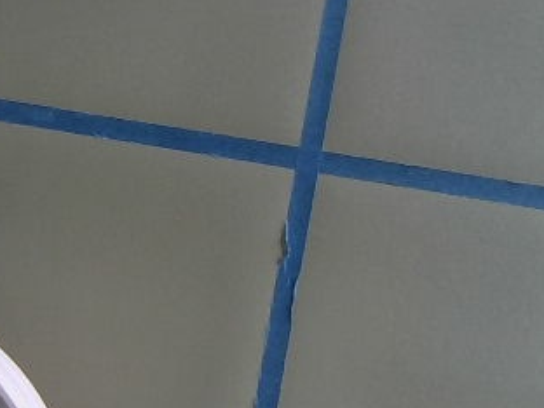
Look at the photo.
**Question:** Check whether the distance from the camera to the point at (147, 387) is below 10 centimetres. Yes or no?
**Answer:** no

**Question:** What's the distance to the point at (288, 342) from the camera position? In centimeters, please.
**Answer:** approximately 35.9 centimetres

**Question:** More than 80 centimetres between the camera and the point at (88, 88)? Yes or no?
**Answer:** no

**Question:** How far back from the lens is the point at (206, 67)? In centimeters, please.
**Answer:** approximately 36.1 centimetres

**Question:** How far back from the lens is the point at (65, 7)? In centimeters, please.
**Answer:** approximately 36.4 centimetres

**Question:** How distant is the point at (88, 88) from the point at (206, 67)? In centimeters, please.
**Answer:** approximately 5.5 centimetres

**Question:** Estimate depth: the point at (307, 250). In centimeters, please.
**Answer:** approximately 35.9 centimetres

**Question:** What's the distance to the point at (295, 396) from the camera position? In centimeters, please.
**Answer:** approximately 35.8 centimetres

